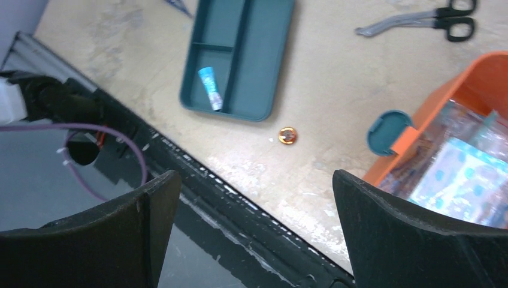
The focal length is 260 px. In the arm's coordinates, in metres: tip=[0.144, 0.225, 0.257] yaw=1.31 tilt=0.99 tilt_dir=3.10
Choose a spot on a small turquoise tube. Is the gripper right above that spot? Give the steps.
Small turquoise tube: at (205, 72)
Where the gripper would land: (310, 168)
Offset right in the image ≈ -0.168 m
Offset up in the image ≈ 0.158 m
Image right, in the arm's axes = (cos(yaw), sin(yaw)) = (cos(1.31), sin(1.31)) = (0.258, 0.966)
Image up, in the arm's axes = (-sin(yaw), cos(yaw)) = (-0.966, 0.258)
Move = offset right × image right + offset up × image up = -0.168 × (0.258, 0.966) + 0.158 × (-0.966, 0.258) = (-0.196, -0.122) m
Target = tip + move = (0.144, 0.225) + (-0.196, -0.122) = (-0.052, 0.103) m
Distance to move = √((-0.196)² + (-0.122)²) = 0.231 m
Lined up (within 0.02 m)? 0.231 ≥ 0.02, so no
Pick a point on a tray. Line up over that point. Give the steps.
Tray: at (238, 37)
Where the gripper would land: (310, 168)
Offset right in the image ≈ -0.106 m
Offset up in the image ≈ 0.204 m
Image right, in the arm's axes = (cos(yaw), sin(yaw)) = (cos(1.31), sin(1.31)) = (0.258, 0.966)
Image up, in the arm's axes = (-sin(yaw), cos(yaw)) = (-0.966, 0.258)
Move = offset right × image right + offset up × image up = -0.106 × (0.258, 0.966) + 0.204 × (-0.966, 0.258) = (-0.224, -0.050) m
Target = tip + move = (0.144, 0.225) + (-0.224, -0.050) = (-0.080, 0.175) m
Distance to move = √((-0.224)² + (-0.050)²) = 0.230 m
Lined up before the move (within 0.02 m)? 0.230 ≥ 0.02, so no
